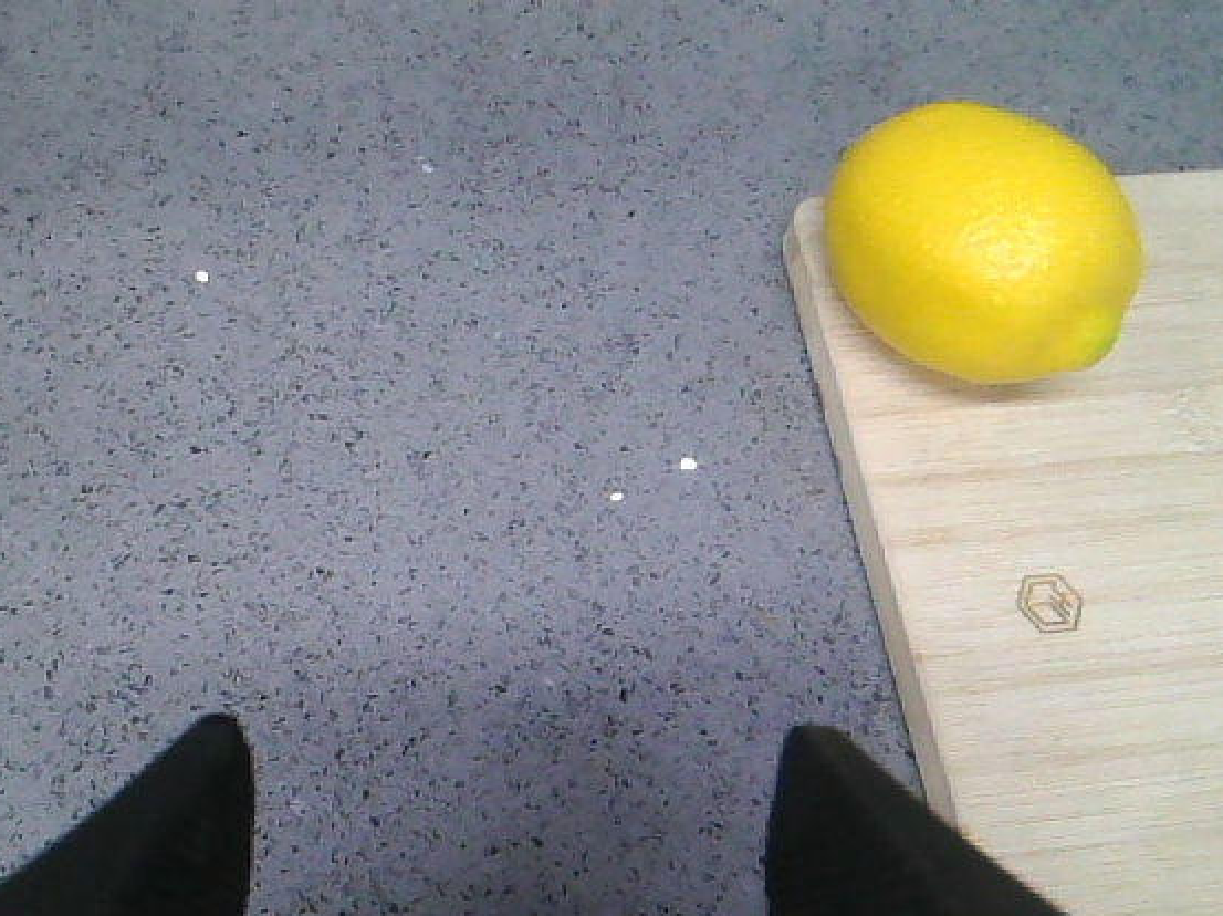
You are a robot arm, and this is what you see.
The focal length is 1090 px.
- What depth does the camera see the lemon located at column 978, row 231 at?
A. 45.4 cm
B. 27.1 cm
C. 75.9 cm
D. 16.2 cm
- B
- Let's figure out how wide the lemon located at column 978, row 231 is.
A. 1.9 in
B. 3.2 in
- B
